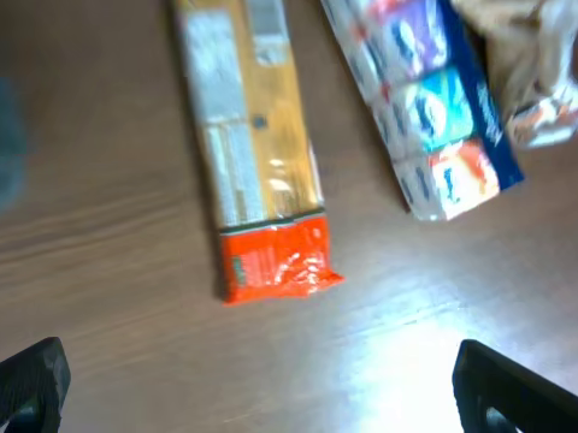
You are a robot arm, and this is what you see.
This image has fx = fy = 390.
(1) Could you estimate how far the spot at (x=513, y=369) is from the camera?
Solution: Looks like 79 millimeters.
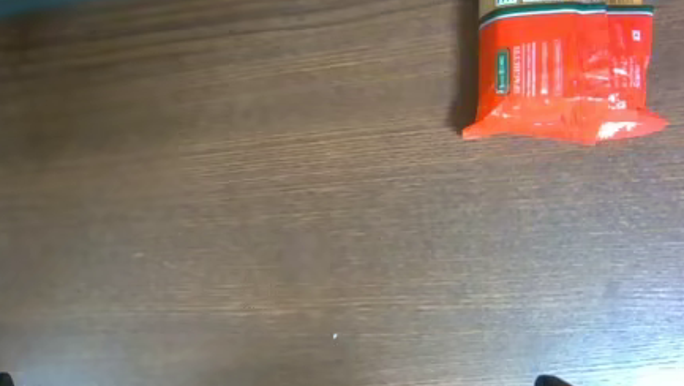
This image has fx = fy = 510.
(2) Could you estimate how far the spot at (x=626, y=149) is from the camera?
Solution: Looks like 313 millimeters.
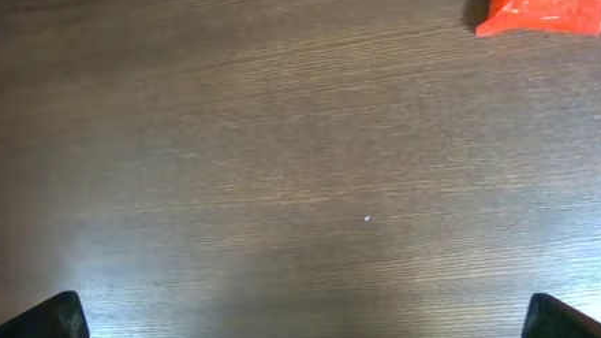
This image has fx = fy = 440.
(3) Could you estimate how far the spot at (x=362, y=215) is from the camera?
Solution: Looks like 316 millimeters.
